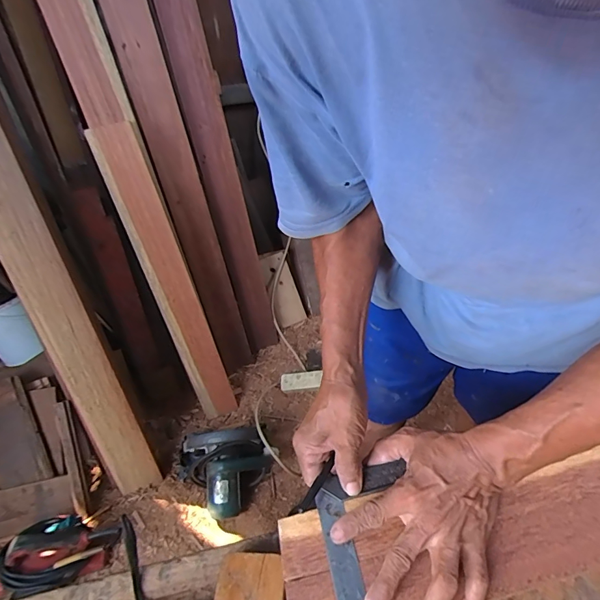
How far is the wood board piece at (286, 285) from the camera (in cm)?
149.1
